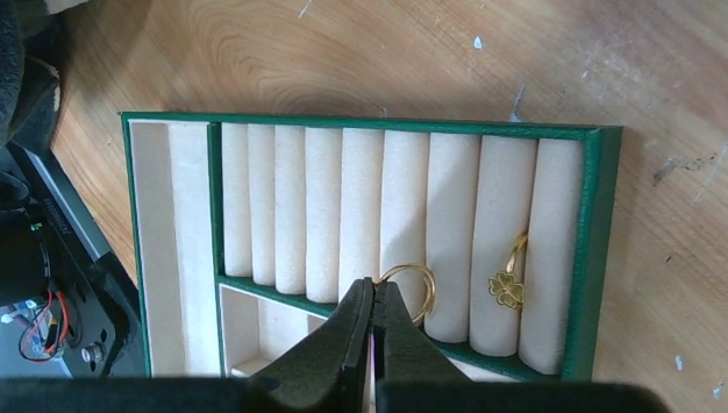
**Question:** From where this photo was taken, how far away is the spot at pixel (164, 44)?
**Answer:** 25 centimetres.

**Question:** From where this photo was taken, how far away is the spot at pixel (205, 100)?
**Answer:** 24 centimetres.

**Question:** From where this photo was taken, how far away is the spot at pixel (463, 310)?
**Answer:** 15 centimetres.

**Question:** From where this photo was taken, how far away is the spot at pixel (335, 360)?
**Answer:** 9 centimetres.

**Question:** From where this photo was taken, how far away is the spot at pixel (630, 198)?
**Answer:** 13 centimetres.

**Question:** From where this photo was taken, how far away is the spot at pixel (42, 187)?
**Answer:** 36 centimetres.

